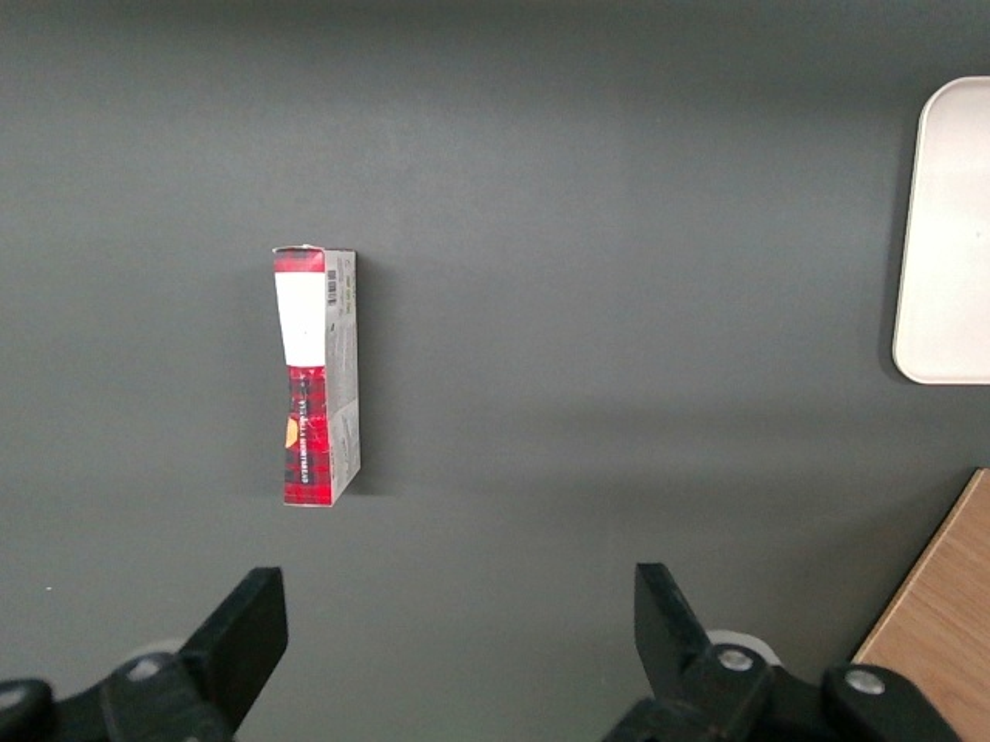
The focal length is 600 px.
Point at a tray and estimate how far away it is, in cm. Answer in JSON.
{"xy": [947, 232], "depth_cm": 52.3}
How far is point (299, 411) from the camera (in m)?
0.465
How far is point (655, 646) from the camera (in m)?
0.119
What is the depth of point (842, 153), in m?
0.512
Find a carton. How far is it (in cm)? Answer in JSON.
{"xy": [317, 376], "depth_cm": 45.1}
